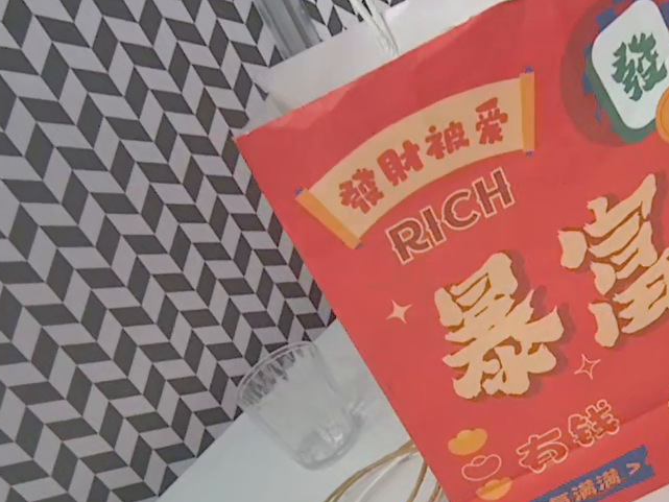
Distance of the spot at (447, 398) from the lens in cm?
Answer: 35.6cm.
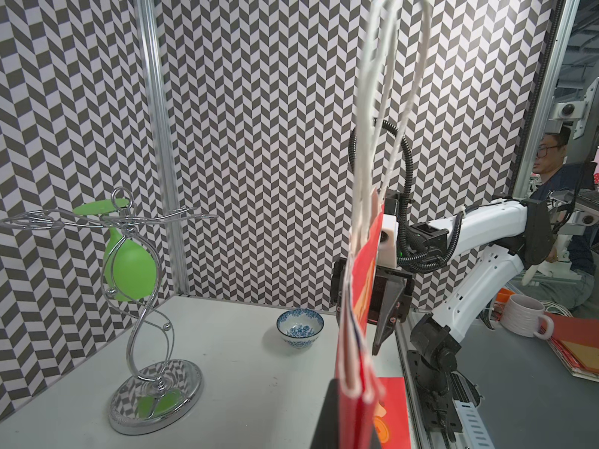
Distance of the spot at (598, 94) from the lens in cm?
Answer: 47.1cm.
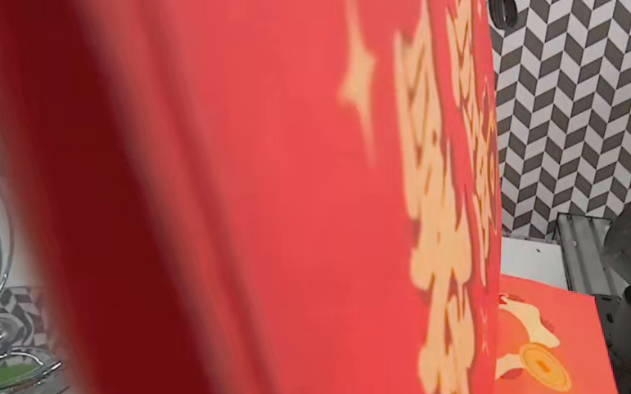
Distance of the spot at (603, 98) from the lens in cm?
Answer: 65.6cm.
